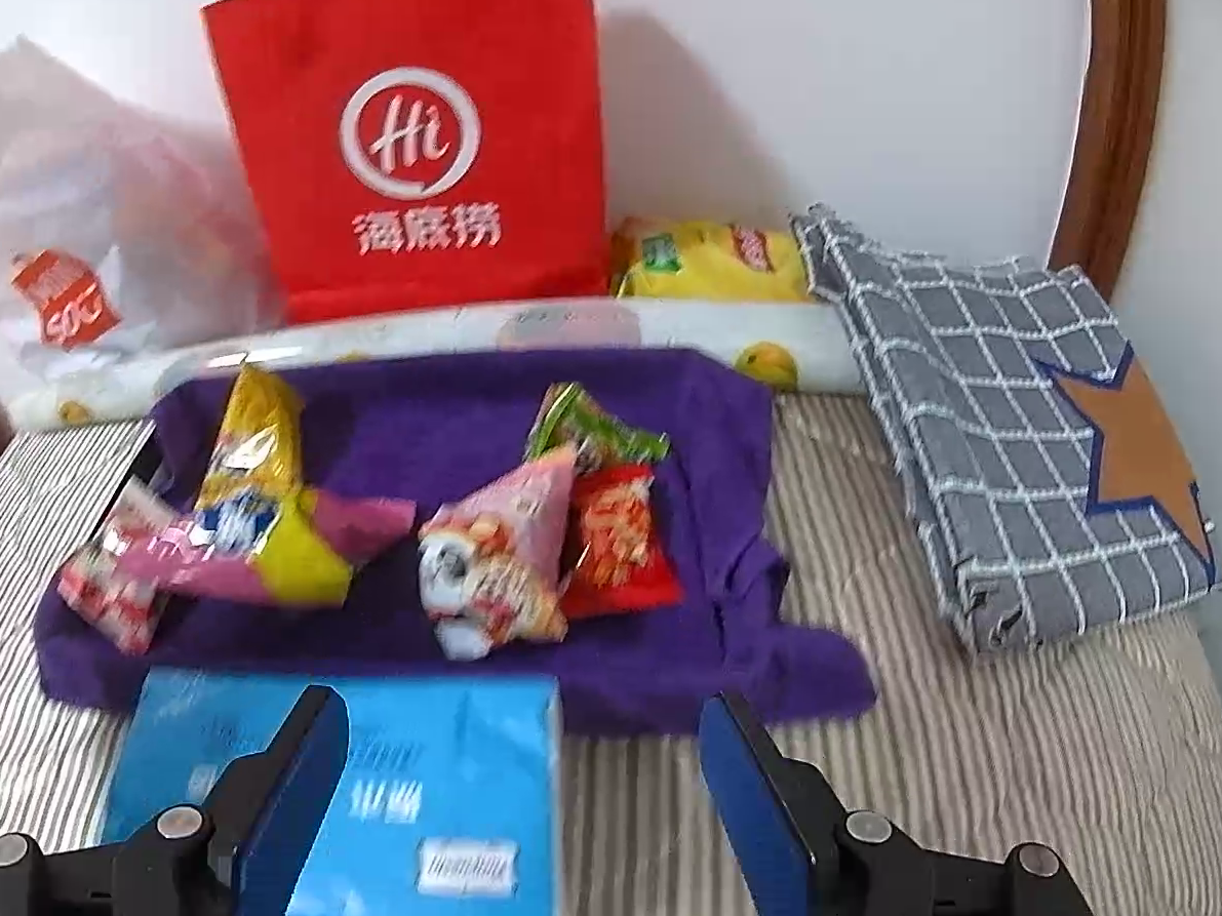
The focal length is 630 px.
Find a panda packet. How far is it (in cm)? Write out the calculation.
Location: (491, 557)
Edge pixels: (419, 546), (561, 555)
Span in pixels = √((561 − 419)² + (555 − 546)²) = 142 px
True span ≈ 5.5 cm
Depth = focal length × true span ÷ span in pixels = 630 × 5.5 ÷ 142 = 24.4 cm
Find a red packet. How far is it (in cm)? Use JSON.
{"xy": [614, 546], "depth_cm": 26.8}
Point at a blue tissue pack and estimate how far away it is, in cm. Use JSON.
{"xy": [358, 804], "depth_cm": 16.9}
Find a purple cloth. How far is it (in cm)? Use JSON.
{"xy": [430, 445], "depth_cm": 35.3}
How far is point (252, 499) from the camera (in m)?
0.248
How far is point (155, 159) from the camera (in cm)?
33.3
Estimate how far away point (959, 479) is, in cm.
25.1
